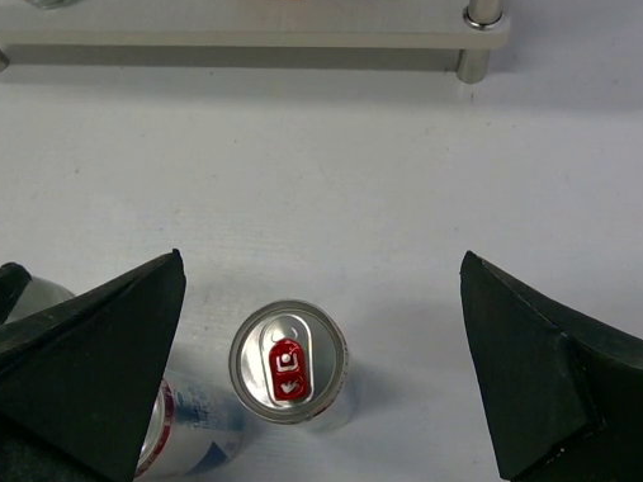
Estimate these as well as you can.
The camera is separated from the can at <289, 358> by 21 centimeters.
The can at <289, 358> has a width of 5 centimeters.
